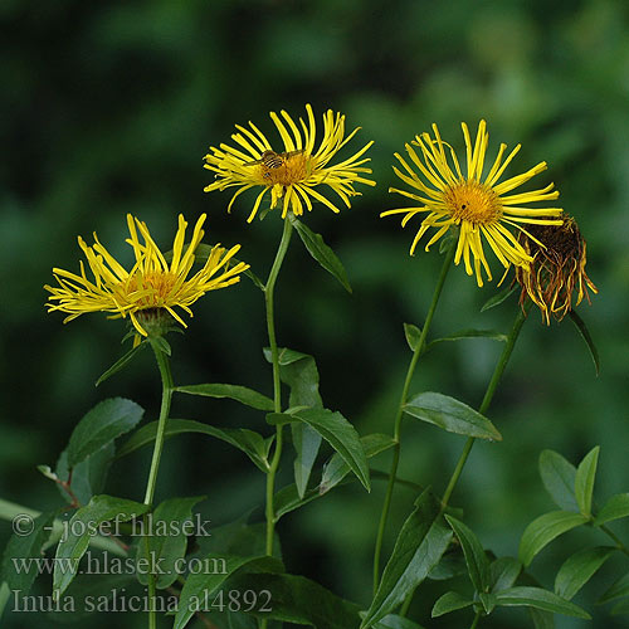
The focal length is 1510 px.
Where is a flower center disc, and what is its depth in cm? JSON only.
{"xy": [473, 203], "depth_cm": 29.3}
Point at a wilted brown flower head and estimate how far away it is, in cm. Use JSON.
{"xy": [555, 268], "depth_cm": 28.8}
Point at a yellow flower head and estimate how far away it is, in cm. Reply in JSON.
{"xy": [142, 277], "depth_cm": 28.8}
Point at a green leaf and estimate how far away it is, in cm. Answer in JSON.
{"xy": [190, 425], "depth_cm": 30.1}
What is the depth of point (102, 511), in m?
0.279
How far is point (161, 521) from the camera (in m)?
0.298
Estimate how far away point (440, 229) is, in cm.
29.5
